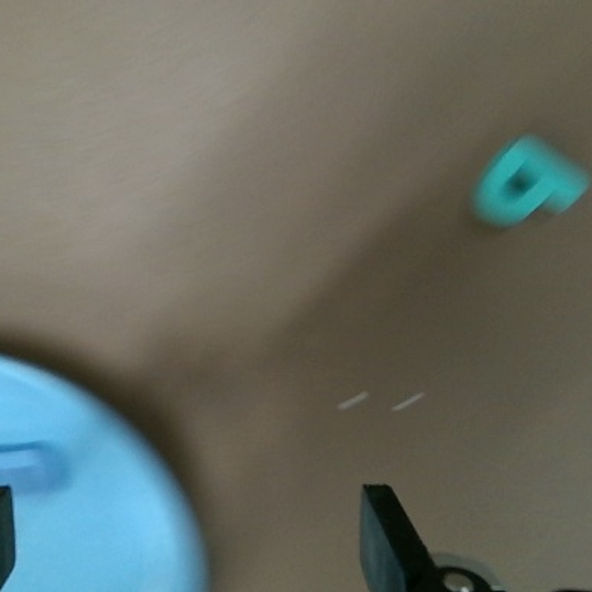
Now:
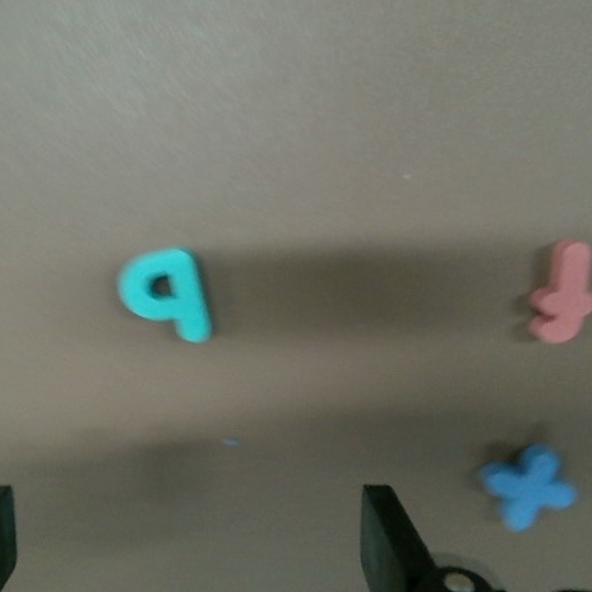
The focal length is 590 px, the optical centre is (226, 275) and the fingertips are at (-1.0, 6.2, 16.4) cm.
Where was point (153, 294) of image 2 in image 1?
[520, 189]
